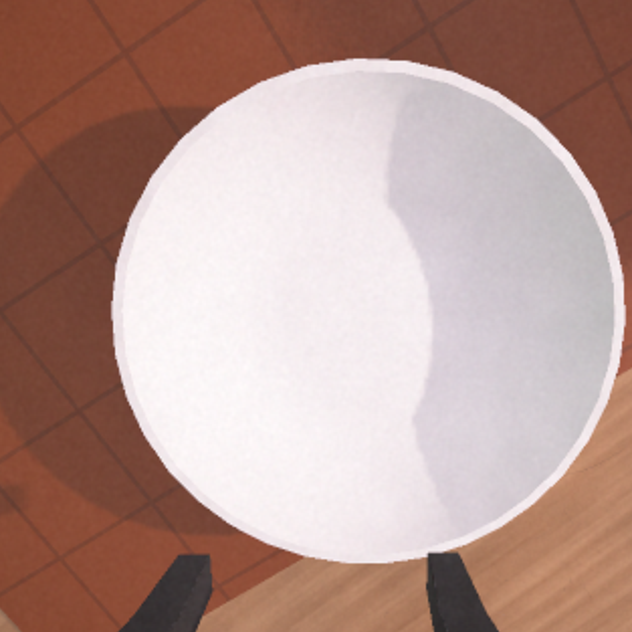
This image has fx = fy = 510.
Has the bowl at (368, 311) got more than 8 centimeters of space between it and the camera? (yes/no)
yes
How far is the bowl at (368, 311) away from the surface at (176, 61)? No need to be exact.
10 centimeters
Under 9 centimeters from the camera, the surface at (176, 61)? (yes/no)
no
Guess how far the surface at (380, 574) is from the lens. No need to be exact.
20 centimeters
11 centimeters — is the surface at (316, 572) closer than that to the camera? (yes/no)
no
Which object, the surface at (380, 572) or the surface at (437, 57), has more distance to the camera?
the surface at (380, 572)
